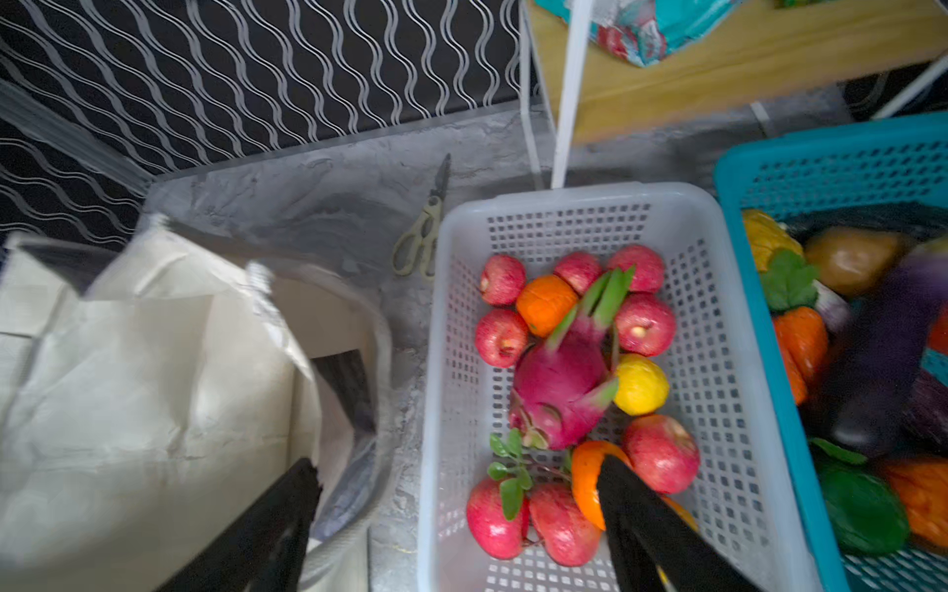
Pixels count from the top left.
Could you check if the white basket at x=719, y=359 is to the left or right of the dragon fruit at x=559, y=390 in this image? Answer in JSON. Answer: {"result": "right"}
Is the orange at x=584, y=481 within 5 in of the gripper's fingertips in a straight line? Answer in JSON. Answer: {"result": false}
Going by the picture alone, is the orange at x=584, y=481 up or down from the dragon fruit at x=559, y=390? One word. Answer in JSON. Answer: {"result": "down"}
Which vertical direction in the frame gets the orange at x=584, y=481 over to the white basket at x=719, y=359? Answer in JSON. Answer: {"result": "up"}
